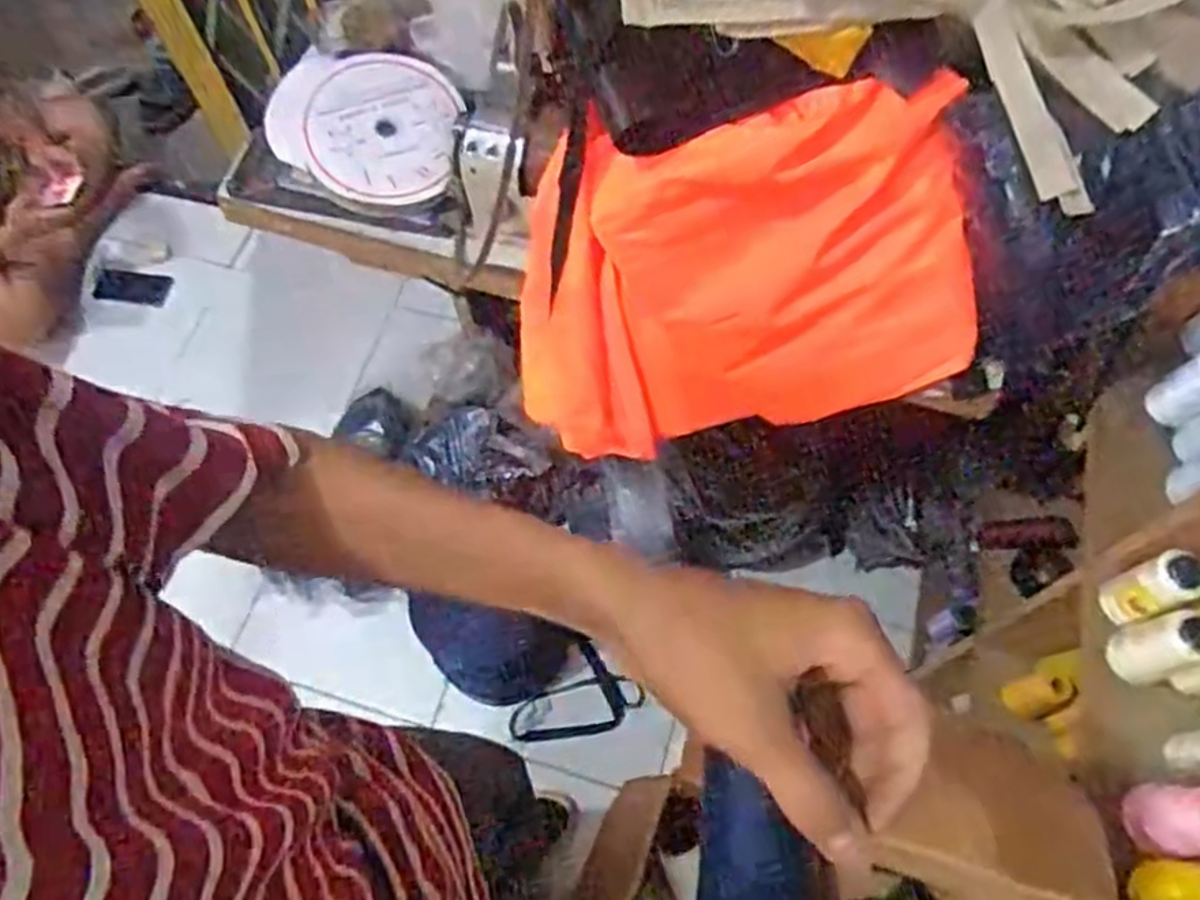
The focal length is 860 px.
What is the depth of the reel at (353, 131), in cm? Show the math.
Endpoints: (264, 112), (465, 112)
Physical span ≈ 24.2 cm
Span in pixels = 465 - 264 = 201 px
Distance from the camera = focal length × physical span / span in pixels = 860 × 24.2 / 201 = 103.5 cm
